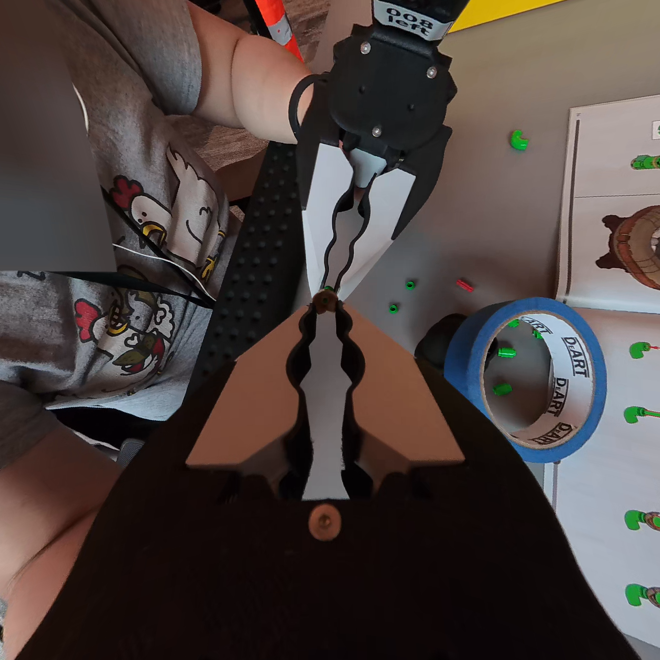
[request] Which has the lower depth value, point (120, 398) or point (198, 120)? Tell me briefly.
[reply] Point (120, 398), by the look of it.
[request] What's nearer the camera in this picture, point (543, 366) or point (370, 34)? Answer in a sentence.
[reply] Pretty sure it's point (370, 34).
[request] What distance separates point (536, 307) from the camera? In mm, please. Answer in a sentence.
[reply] I'd estimate 169 millimeters.
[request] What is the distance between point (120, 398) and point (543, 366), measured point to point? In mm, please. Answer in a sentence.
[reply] It's about 439 millimeters.
